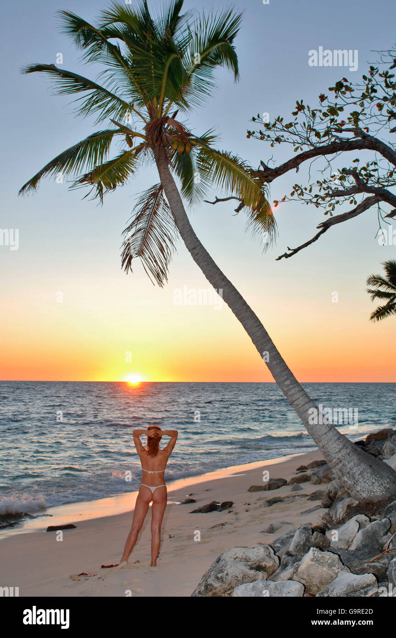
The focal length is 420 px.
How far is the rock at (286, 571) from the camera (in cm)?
449.0
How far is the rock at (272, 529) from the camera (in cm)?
687.9
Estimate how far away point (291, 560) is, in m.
4.771
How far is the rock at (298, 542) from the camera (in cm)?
497.7
